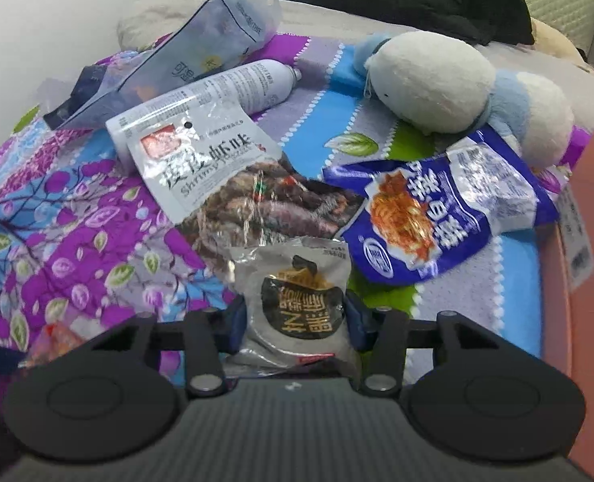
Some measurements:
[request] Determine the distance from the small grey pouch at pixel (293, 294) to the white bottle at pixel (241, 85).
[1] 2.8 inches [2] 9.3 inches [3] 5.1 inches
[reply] 2
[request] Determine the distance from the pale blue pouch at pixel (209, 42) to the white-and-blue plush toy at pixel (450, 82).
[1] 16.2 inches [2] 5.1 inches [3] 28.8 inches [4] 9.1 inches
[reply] 4
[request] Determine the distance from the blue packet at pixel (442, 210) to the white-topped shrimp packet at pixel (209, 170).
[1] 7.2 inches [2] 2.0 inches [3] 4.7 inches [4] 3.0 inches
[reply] 1
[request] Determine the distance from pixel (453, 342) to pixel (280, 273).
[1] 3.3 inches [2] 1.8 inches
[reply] 1
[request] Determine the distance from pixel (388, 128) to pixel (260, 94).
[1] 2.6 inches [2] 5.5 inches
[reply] 2
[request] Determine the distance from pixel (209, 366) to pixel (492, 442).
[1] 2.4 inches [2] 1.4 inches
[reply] 1
